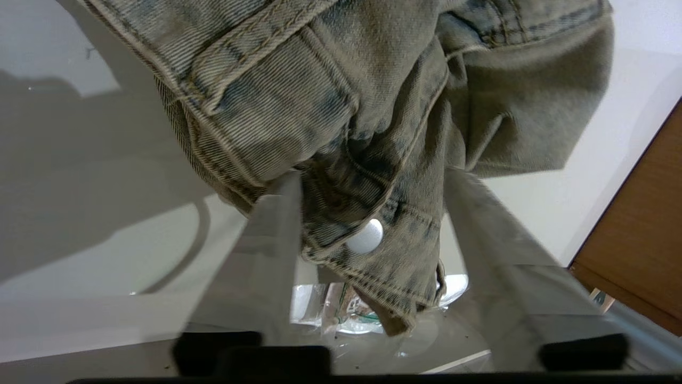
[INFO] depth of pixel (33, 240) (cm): 31
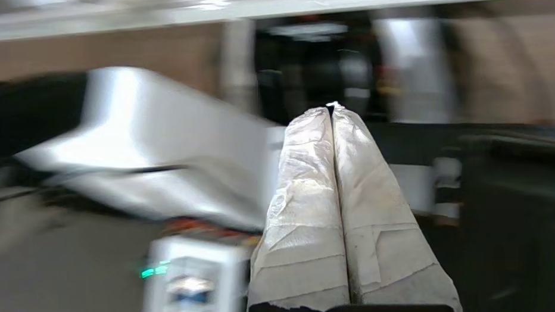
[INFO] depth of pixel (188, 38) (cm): 128
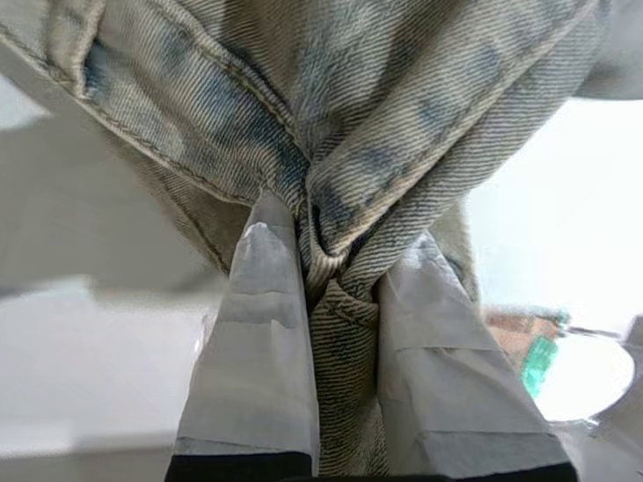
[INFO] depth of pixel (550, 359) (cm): 64
